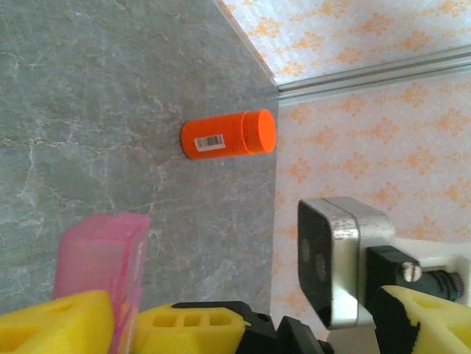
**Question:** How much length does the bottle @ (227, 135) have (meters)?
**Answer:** ~0.12 meters.

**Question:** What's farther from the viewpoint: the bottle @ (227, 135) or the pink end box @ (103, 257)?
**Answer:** The bottle.

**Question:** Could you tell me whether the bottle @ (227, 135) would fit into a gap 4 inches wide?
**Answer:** Yep.

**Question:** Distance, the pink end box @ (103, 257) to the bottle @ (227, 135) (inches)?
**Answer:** ~12 inches.

